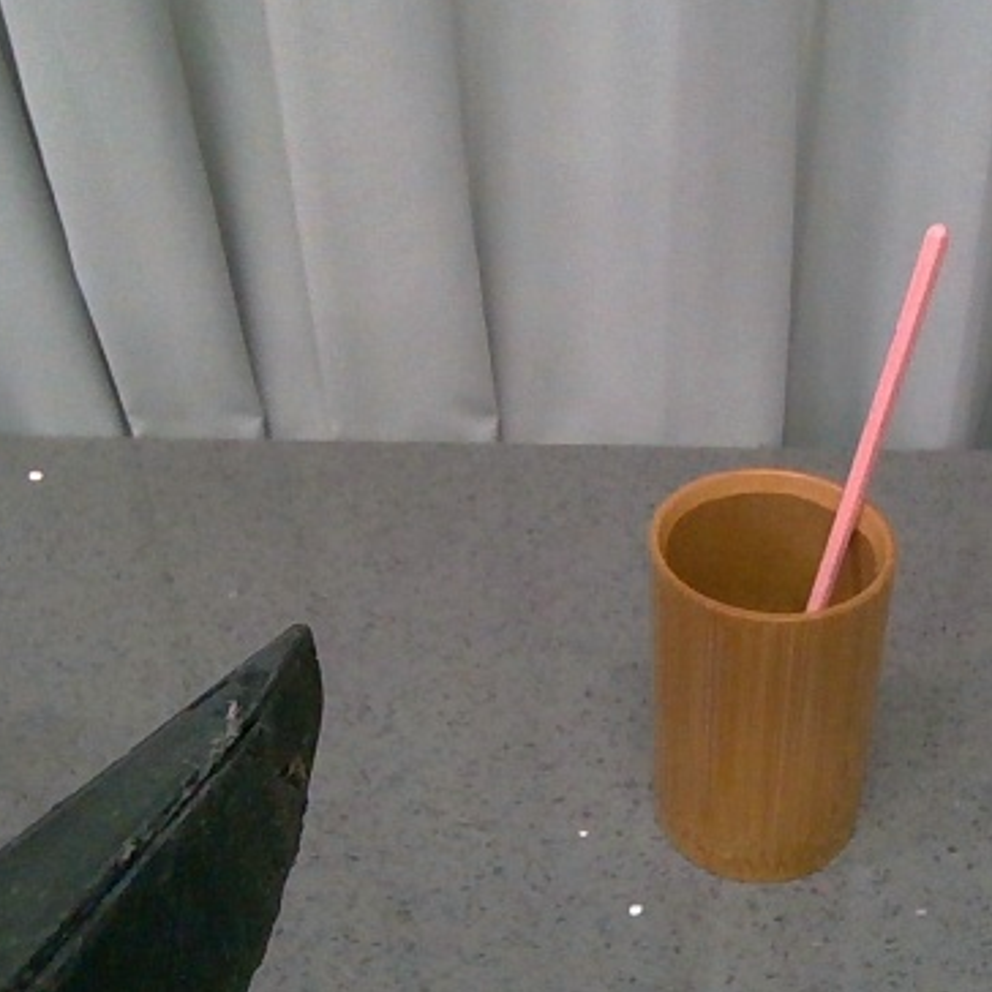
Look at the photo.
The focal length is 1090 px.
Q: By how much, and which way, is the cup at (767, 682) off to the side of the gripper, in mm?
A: right: 27 mm
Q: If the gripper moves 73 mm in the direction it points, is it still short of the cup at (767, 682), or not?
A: yes
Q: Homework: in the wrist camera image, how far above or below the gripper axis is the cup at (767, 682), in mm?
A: down: 178 mm
